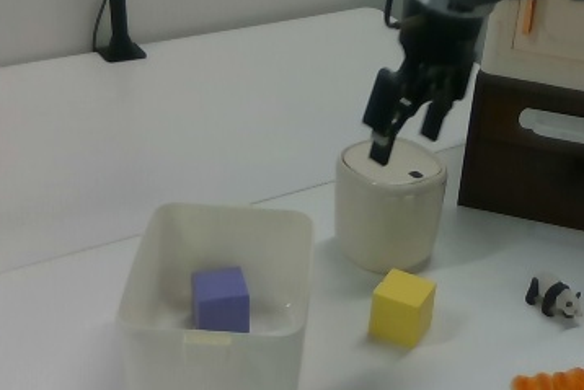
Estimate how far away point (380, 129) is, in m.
0.949
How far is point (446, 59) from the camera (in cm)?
93.5
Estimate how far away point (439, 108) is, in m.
1.045
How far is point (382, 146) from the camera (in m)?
0.979
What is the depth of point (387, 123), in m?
0.947
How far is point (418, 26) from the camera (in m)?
0.925
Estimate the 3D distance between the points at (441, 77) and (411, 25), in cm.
7.4
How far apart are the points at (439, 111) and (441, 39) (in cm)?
13.3
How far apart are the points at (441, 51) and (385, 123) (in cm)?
8.5
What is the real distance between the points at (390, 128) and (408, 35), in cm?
9.0
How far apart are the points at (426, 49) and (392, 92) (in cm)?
5.1
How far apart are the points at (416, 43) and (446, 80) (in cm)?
6.5
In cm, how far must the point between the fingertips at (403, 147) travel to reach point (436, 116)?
5.1
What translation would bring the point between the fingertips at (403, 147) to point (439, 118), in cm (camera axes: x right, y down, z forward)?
3.8, -3.2, 1.3
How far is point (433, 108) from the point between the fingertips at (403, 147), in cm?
5.5
